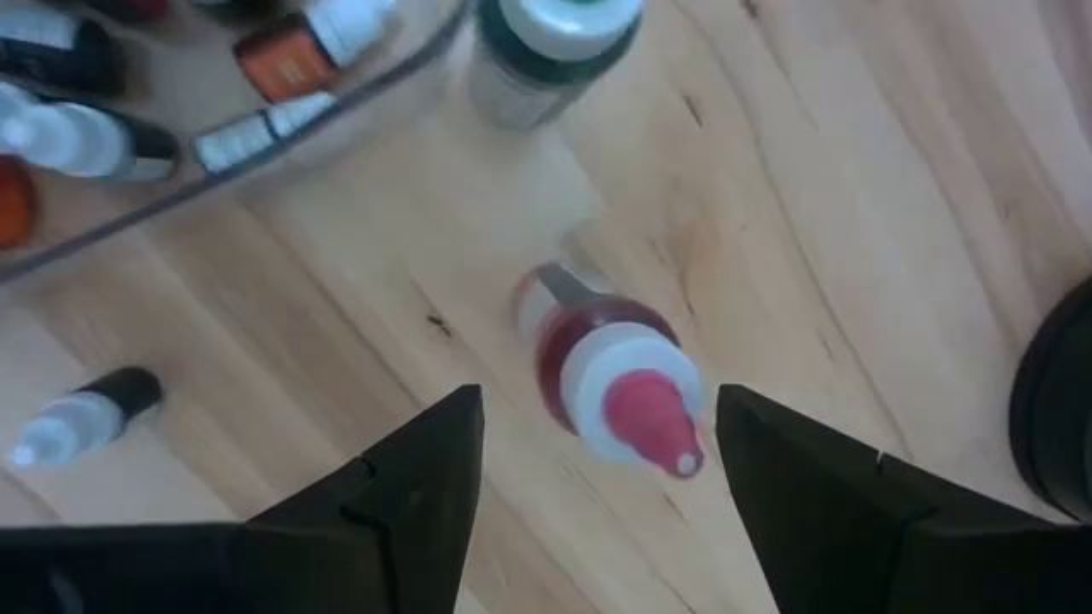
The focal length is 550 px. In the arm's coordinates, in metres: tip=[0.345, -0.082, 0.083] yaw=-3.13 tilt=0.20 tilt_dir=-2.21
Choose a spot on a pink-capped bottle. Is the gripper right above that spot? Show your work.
Pink-capped bottle: pixel (615, 379)
Going straight down, the gripper lands at: (600, 403)
Gap right in the image ≈ 0.003 m
Gap up in the image ≈ 0.004 m
Image right, in the arm's axes = (cos(yaw), sin(yaw)) = (cos(-3.13), sin(-3.13)) = (-1.000, -0.012)
Image up, in the arm's axes = (-sin(yaw), cos(yaw)) = (0.012, -1.000)
Move = gap right * image right + gap up * image up = 0.003 * (-1.000, -0.012) + 0.004 * (0.012, -1.000) = (-0.003, -0.004) m
New position = tip + move = (0.345, -0.082) + (-0.003, -0.004) = (0.342, -0.086) m
Length of the move = sqrt((-0.003)^2 + (-0.004)^2) = 0.005 m
Lined up (within 0.02 m)? 0.005 < 0.02, so yes
